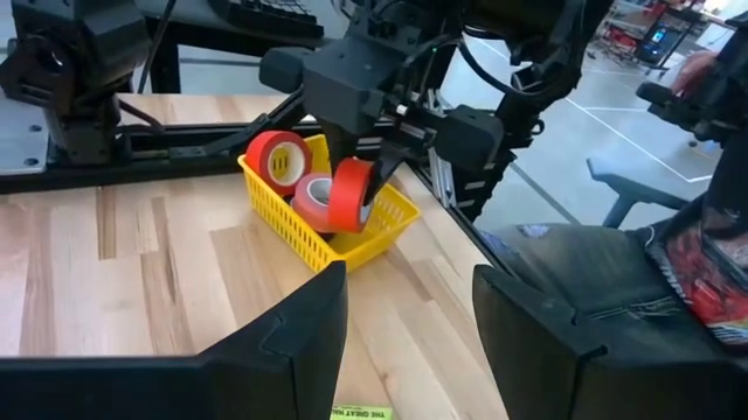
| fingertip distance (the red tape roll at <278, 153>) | 261 millimetres |
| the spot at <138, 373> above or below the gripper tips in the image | below |
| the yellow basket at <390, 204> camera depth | 370 millimetres |
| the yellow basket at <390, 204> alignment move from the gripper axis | right 2 millimetres and down 63 millimetres |
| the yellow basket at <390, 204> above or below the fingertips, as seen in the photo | above |
